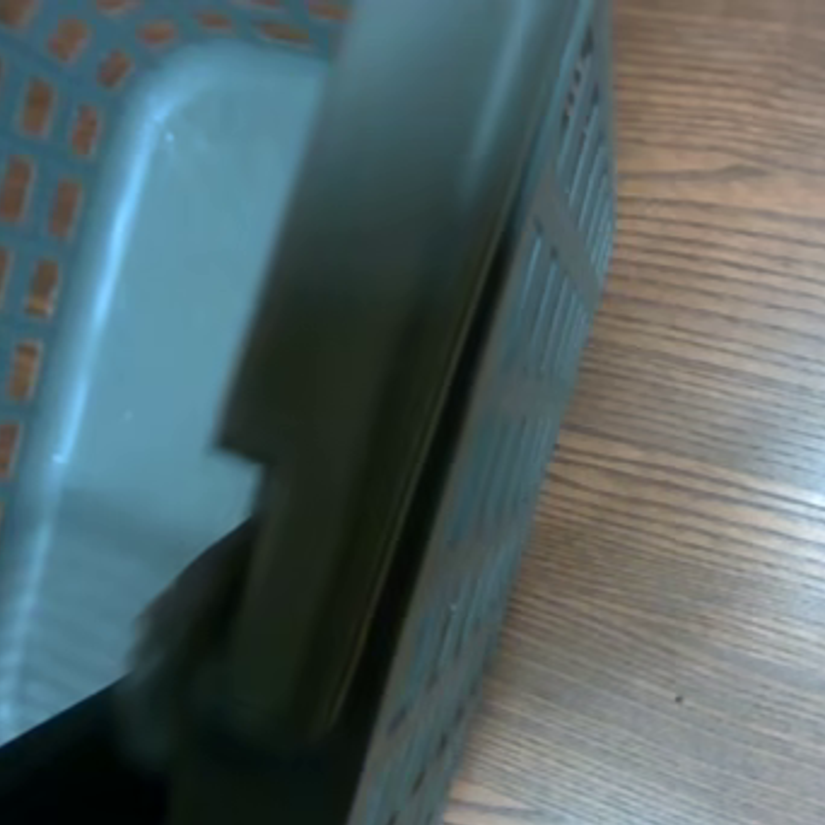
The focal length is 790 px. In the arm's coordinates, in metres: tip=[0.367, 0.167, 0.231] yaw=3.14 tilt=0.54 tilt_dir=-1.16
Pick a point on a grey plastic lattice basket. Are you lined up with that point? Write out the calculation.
Grey plastic lattice basket: pixel (25, 155)
Where the gripper would land: (653, 535)
Gap right in the image ≈ -0.242 m
Gap up in the image ≈ 0.152 m
Image right, in the arm's axes = (cos(yaw), sin(yaw)) = (cos(3.14), sin(3.14)) = (-1.000, 0.002)
Image up, in the arm's axes = (-sin(yaw), cos(yaw)) = (-0.002, -1.000)
Move = gap right × image right + gap up × image up = -0.242 × (-1.000, 0.002) + 0.152 × (-0.002, -1.000) = (0.242, -0.152) m
New position = tip + move = (0.367, 0.167) + (0.242, -0.152) = (0.609, 0.015) m
Distance to move = √(0.242² + (-0.152)²) = 0.286 m
Lined up (within 0.02 m)? 0.286 ≥ 0.02, so no
